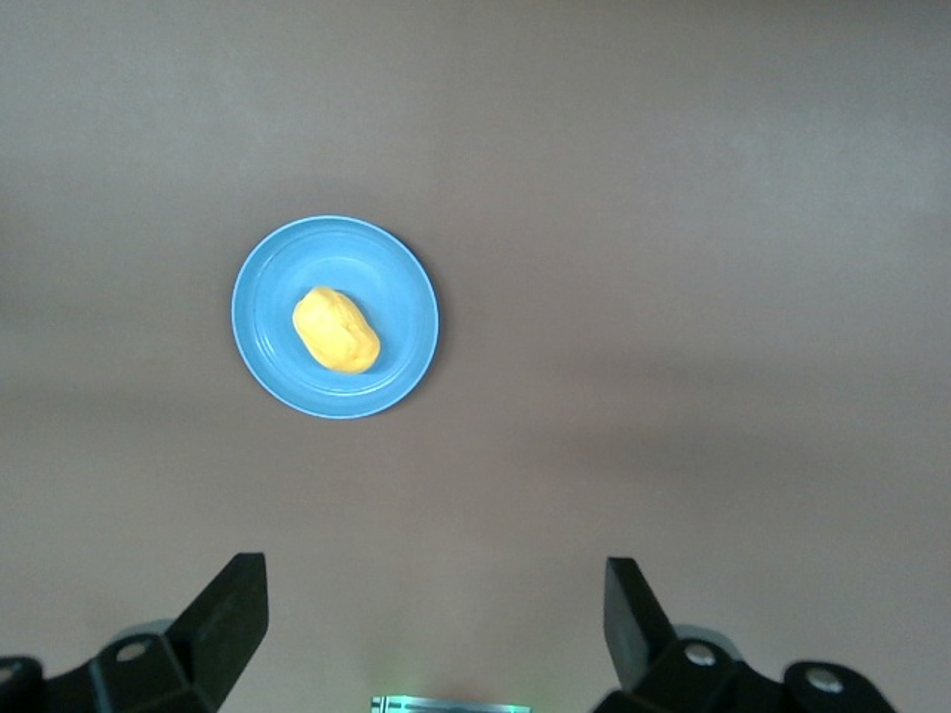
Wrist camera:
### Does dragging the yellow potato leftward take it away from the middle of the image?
yes

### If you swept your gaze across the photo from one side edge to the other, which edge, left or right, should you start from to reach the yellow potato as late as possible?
right

